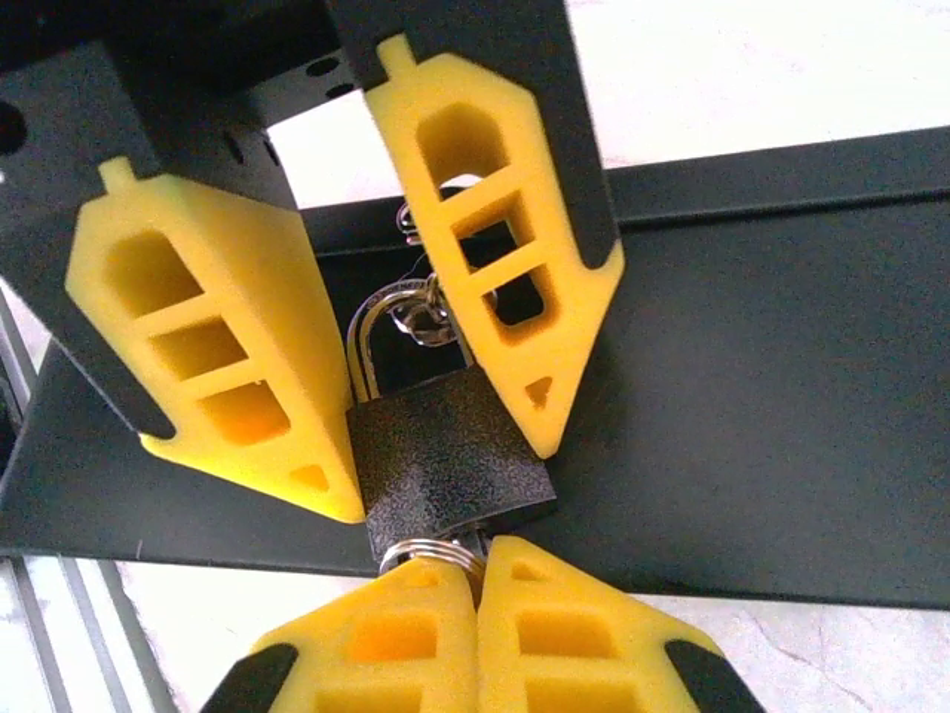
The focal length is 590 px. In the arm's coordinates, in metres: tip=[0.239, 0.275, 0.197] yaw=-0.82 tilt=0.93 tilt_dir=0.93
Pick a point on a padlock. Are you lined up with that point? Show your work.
Padlock: pixel (447, 467)
Going straight down, the gripper lands at: (493, 584)
Offset right in the image ≈ -0.003 m
Offset up in the image ≈ 0.017 m
Image right, in the arm's axes = (cos(yaw), sin(yaw)) = (cos(-0.82), sin(-0.82)) = (0.682, -0.731)
Image up, in the arm's axes = (-sin(yaw), cos(yaw)) = (0.731, 0.682)
Move = offset right · image right + offset up · image up = -0.003 · (0.682, -0.731) + 0.017 · (0.731, 0.682) = (0.010, 0.014) m
New position = tip + move = (0.239, 0.275) + (0.010, 0.014) = (0.249, 0.289) m
Length of the move = √(0.010² + 0.014²) = 0.017 m
Lined up (within 0.02 m)? 0.017 < 0.02, so yes
